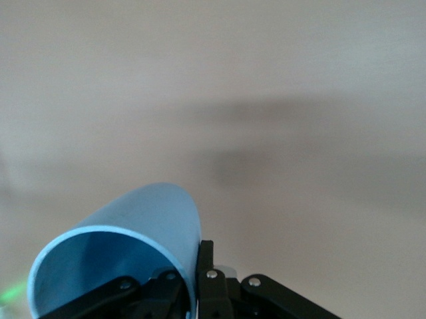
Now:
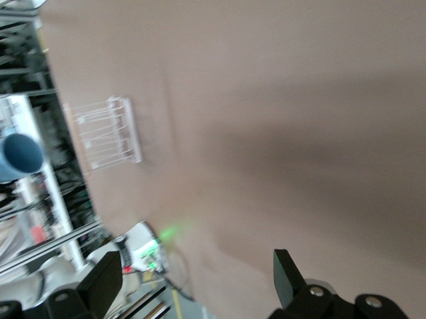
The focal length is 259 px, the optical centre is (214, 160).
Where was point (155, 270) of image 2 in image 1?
out of view
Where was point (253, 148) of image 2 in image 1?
[70, 197]
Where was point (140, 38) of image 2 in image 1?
out of view
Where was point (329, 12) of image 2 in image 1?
[107, 81]
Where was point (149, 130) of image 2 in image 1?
out of view
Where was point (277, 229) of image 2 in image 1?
hidden
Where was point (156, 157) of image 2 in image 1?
out of view
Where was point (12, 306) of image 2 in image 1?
on the gripper
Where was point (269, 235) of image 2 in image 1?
hidden
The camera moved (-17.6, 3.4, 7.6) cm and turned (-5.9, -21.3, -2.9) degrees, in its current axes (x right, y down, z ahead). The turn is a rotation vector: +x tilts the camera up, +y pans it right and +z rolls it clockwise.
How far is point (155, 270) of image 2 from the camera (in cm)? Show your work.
Match in image 1: out of view, so can't triangulate
Depth by eye ~ 106.4 cm
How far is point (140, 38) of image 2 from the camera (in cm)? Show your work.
Match in image 1: out of view, so can't triangulate
Depth by eye ~ 72.7 cm
